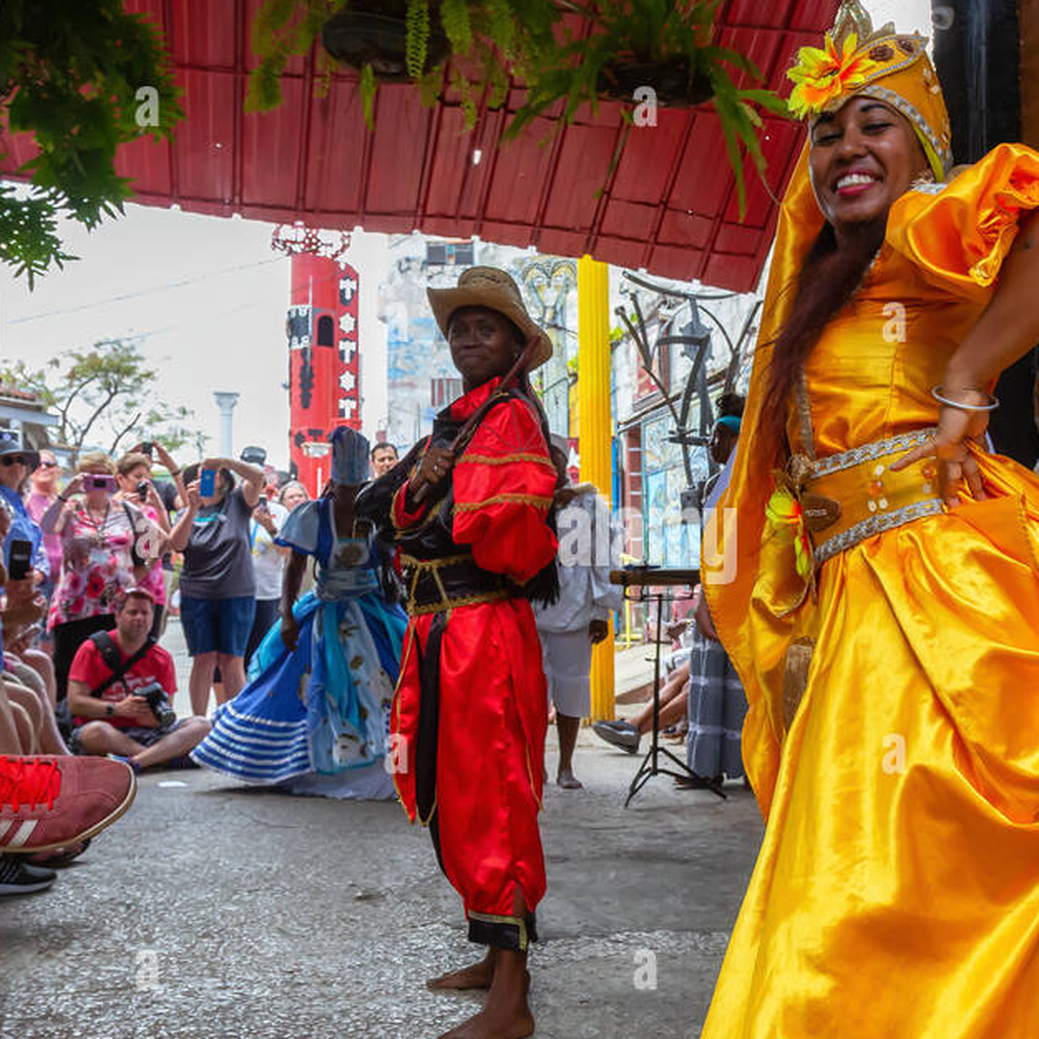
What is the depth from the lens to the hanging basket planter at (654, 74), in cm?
410.2
